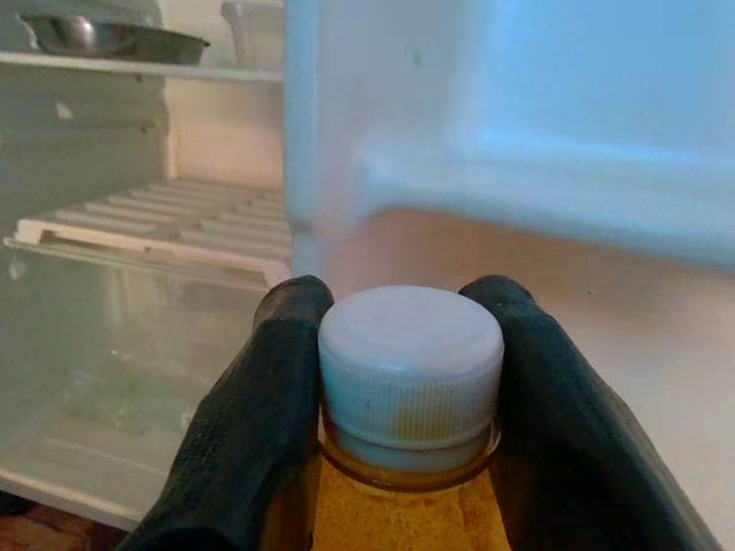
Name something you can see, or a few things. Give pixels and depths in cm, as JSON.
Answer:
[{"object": "white ribbed cap", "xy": [410, 366], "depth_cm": 6.3}]

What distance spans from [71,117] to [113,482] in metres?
0.383

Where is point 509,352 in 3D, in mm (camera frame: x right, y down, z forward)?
(22, 12, 71)

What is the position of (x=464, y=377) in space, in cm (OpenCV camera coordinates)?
(1.4, 1.4, 6.4)

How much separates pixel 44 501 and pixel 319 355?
1.666 feet

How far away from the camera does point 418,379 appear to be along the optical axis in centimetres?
6.3

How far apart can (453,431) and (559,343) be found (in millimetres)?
21

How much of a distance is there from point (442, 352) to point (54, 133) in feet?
1.840

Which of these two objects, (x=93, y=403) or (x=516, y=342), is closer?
(x=516, y=342)

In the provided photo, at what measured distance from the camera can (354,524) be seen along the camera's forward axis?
71 mm

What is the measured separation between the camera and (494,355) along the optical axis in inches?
2.65

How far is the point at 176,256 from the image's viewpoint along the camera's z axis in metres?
0.394

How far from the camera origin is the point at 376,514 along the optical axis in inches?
2.77

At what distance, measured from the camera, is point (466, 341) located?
2.69 inches

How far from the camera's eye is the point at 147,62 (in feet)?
1.364

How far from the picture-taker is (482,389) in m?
0.066

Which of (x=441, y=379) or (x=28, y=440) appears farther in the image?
(x=28, y=440)
